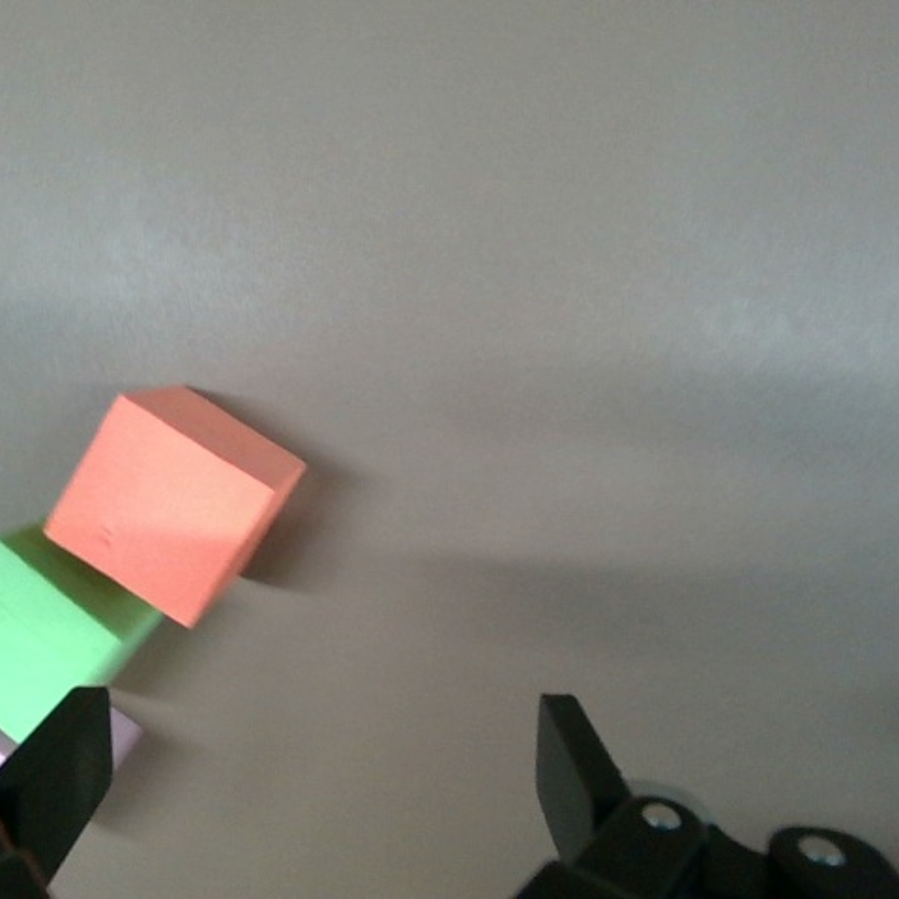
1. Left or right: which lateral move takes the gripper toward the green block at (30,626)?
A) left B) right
A
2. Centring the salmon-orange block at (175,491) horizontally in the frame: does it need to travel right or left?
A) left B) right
B
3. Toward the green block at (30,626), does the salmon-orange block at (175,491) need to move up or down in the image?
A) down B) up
A
